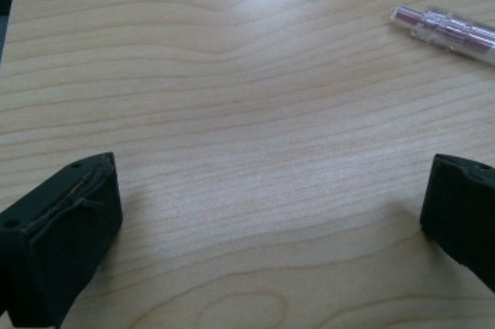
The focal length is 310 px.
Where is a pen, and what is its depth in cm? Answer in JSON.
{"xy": [470, 38], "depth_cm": 11.6}
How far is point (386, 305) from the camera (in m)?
0.09
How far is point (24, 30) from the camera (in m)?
0.13
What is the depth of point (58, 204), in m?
0.06
